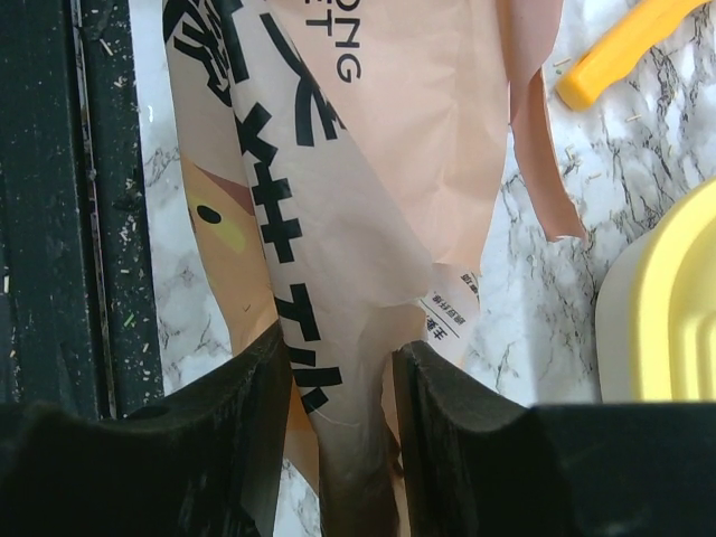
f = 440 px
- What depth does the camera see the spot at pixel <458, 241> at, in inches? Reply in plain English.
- From the viewpoint of this photo, the spot at pixel <458, 241> is 5.3 in away.
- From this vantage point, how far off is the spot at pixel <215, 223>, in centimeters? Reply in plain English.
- Measured from the camera, the spot at pixel <215, 223> is 13.0 cm away.
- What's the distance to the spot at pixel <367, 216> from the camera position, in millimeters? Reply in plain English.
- The distance from the camera to the spot at pixel <367, 216> is 84 mm.
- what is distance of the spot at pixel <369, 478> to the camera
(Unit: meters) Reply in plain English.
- The distance from the camera to the spot at pixel <369, 478> is 0.106 m.
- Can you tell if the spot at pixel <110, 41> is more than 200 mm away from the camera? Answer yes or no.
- yes
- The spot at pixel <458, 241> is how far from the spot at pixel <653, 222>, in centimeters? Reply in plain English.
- Measured in 3D, the distance from the spot at pixel <653, 222> to the spot at pixel <458, 241> is 19.0 cm.
